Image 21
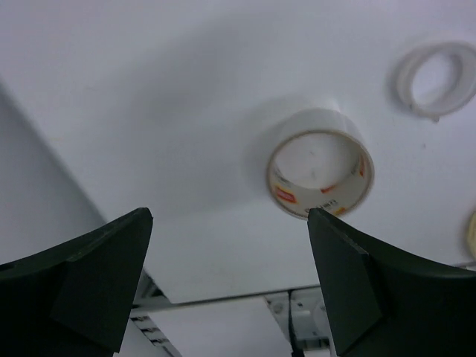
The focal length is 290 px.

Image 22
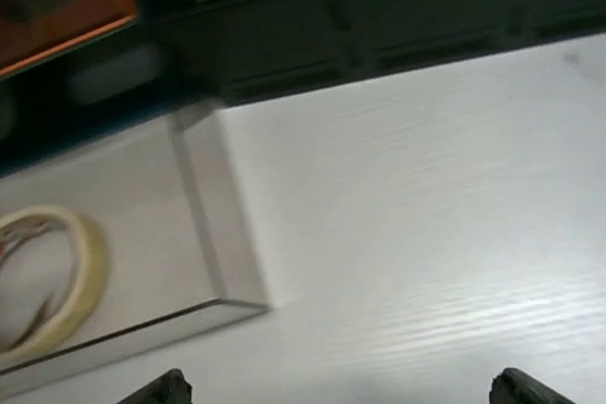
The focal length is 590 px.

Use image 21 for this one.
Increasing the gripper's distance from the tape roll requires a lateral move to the left.
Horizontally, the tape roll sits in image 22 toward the left.
